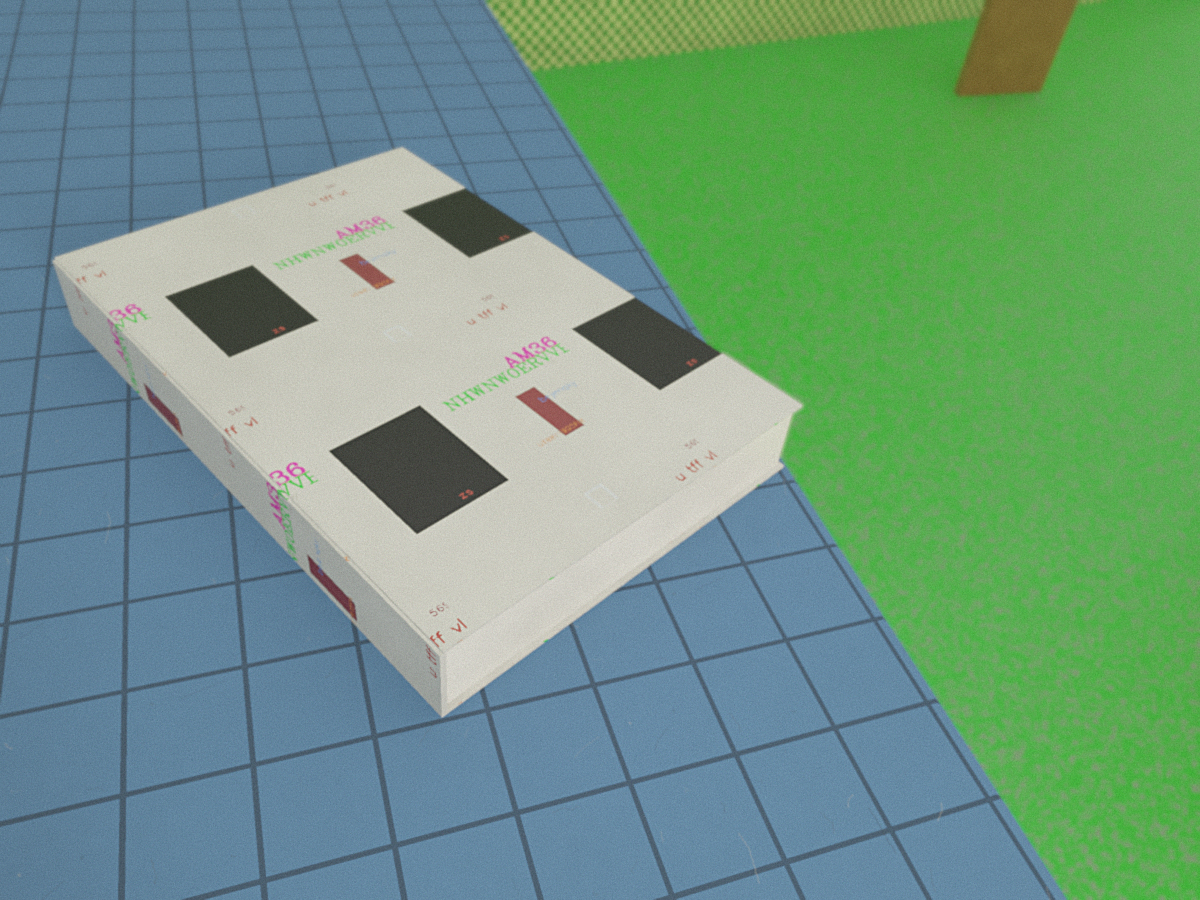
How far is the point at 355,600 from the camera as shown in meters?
0.285

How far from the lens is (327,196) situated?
0.415 meters

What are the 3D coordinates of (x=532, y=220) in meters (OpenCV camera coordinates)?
(-0.033, -0.112, 0.475)

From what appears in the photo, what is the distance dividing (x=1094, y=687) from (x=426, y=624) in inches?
53.22

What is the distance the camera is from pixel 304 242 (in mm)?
388

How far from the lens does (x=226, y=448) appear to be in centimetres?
31.0

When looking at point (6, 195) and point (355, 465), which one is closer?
point (355, 465)

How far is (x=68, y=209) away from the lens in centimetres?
44.4

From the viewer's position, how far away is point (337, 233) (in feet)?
1.295

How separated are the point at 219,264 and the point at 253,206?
4.4cm

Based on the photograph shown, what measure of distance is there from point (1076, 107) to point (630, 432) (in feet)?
10.111

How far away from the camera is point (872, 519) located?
155.8 cm

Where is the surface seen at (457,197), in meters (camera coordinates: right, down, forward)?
(-0.062, -0.109, 0.424)

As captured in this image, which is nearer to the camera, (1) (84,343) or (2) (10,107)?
(1) (84,343)

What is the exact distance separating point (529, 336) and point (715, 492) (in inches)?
3.49

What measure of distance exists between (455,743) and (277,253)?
0.690 ft

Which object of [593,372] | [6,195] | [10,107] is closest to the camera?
[593,372]

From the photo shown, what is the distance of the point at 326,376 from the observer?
33.0cm

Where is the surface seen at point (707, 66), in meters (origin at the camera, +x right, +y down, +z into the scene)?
(0.313, -1.116, 2.846)

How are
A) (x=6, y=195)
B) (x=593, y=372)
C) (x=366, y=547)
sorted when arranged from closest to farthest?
(x=366, y=547) < (x=593, y=372) < (x=6, y=195)

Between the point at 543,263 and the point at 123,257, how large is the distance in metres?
0.159

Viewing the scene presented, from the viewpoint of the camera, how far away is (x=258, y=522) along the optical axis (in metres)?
0.321

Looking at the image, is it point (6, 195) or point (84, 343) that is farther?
point (6, 195)
